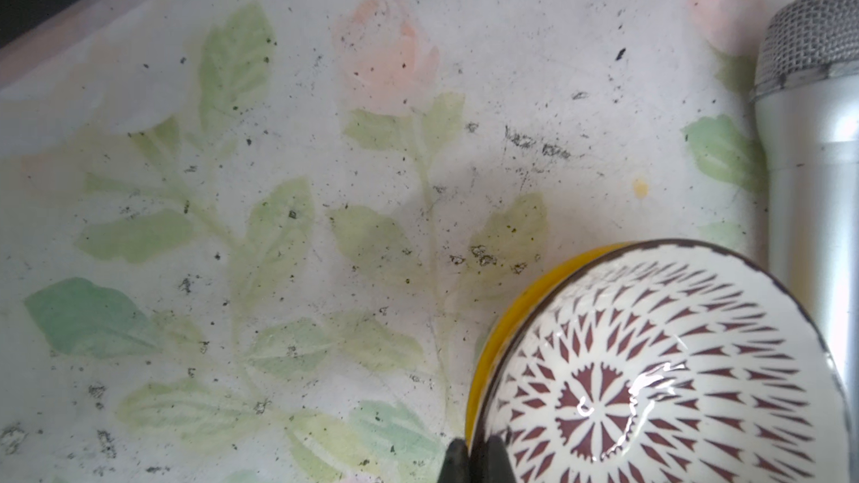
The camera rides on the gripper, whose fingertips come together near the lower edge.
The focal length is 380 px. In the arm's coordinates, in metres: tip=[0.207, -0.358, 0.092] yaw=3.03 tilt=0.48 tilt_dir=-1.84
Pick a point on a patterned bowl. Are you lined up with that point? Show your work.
Patterned bowl: pixel (657, 393)
Spot straight below the gripper: (459, 365)
Gap right in the image ≈ 0.074 m
Gap up in the image ≈ -0.002 m
Image right, in the arm's axes = (cos(yaw), sin(yaw)) = (cos(3.03), sin(3.03)) = (-0.994, 0.111)
Image up, in the arm's axes = (-sin(yaw), cos(yaw)) = (-0.111, -0.994)
Move = gap right × image right + gap up × image up = 0.074 × (-0.994, 0.111) + (-0.002) × (-0.111, -0.994) = (-0.073, 0.010) m
Goal = tip + move = (0.207, -0.358) + (-0.073, 0.010) = (0.134, -0.348) m
Distance to move = √((-0.073)² + 0.010²) = 0.074 m
Lined up (within 0.02 m)? 0.074 ≥ 0.02, so no
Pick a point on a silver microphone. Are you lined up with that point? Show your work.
Silver microphone: pixel (835, 65)
Spot straight below the gripper: (459, 365)
Gap right in the image ≈ 0.137 m
Gap up in the image ≈ 0.111 m
Image right, in the arm's axes = (cos(yaw), sin(yaw)) = (cos(3.03), sin(3.03)) = (-0.994, 0.111)
Image up, in the arm's axes = (-sin(yaw), cos(yaw)) = (-0.111, -0.994)
Move = gap right × image right + gap up × image up = 0.137 × (-0.994, 0.111) + 0.111 × (-0.111, -0.994) = (-0.148, -0.095) m
Goal = tip + move = (0.207, -0.358) + (-0.148, -0.095) = (0.059, -0.453) m
Distance to move = √((-0.148)² + (-0.095)²) = 0.176 m
Lined up (within 0.02 m)? 0.176 ≥ 0.02, so no
